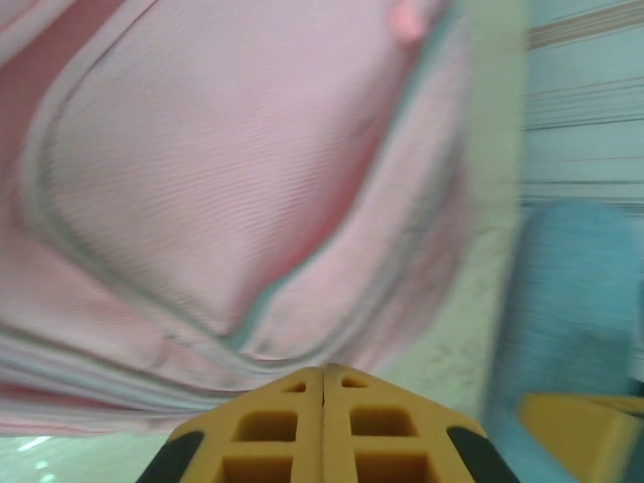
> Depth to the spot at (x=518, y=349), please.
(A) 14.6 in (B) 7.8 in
(B) 7.8 in
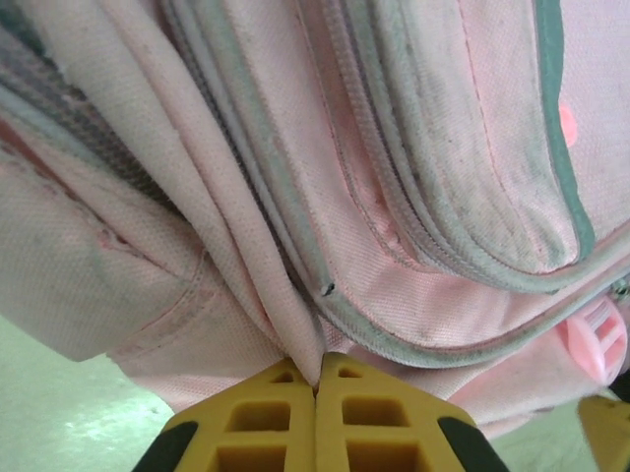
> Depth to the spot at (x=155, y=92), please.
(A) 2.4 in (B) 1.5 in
(A) 2.4 in
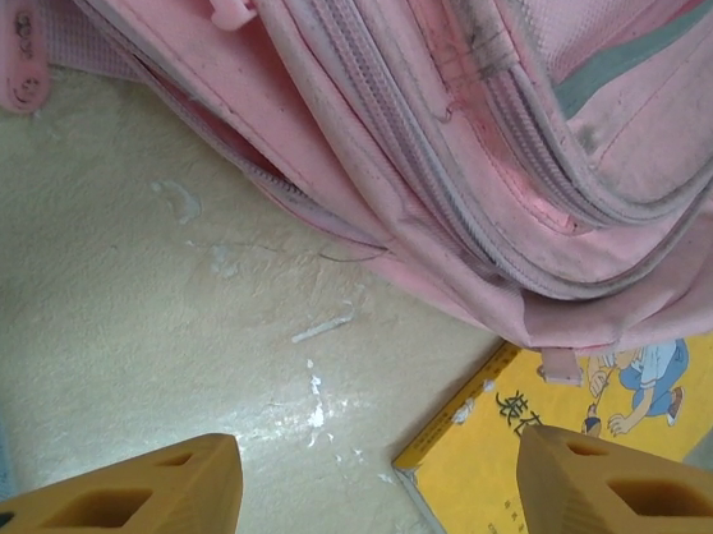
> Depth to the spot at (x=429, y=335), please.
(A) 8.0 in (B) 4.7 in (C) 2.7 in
(A) 8.0 in
